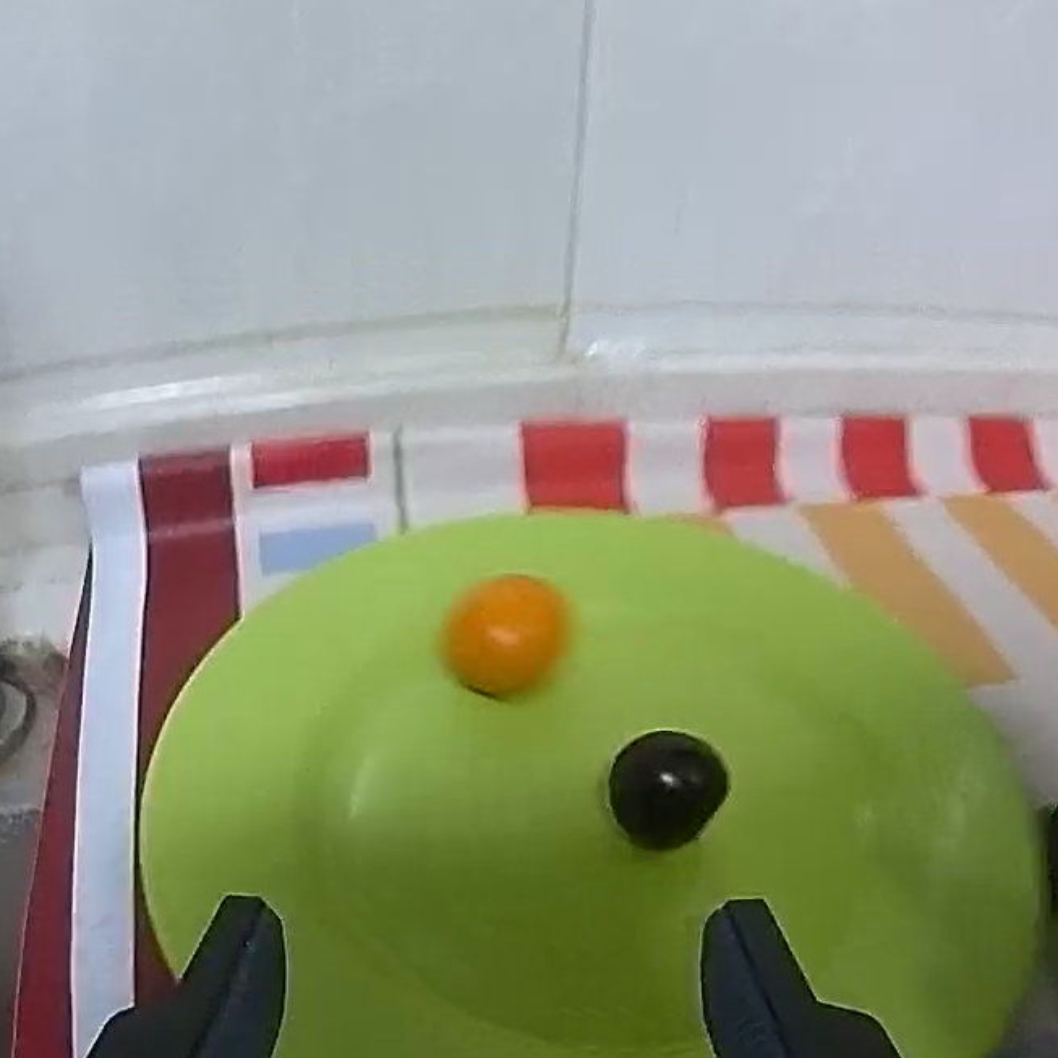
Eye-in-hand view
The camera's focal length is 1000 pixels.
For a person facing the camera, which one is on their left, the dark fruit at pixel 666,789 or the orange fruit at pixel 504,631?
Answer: The dark fruit
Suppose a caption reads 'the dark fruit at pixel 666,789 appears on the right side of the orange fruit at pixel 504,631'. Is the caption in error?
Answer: No
